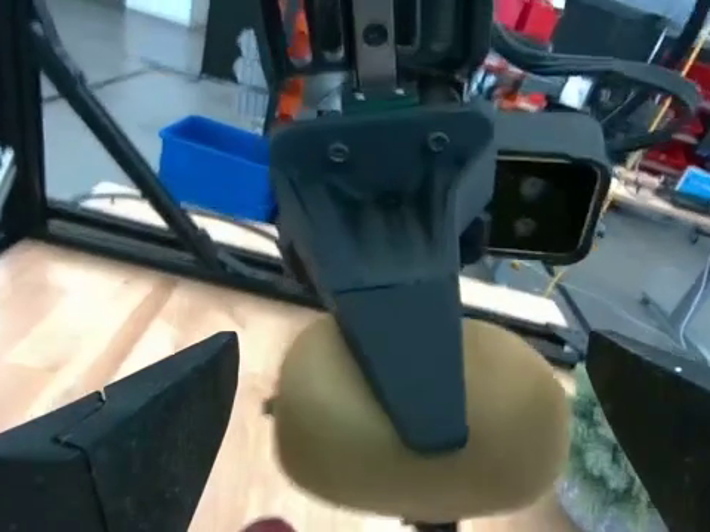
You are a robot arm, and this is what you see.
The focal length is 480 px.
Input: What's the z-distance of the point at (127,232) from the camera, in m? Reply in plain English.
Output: The point at (127,232) sits about 0.60 m away.
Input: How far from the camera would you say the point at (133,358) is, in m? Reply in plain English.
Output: I'd say 0.45 m.
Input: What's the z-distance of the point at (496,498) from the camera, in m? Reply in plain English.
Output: The depth is 0.10 m.
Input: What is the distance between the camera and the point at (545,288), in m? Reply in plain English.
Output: The camera is 2.75 m from the point at (545,288).
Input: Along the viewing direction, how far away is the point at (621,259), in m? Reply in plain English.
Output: About 3.72 m.
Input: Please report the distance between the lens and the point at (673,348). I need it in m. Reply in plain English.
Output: 2.64 m or so.
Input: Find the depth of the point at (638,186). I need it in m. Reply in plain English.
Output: Estimated at 2.26 m.
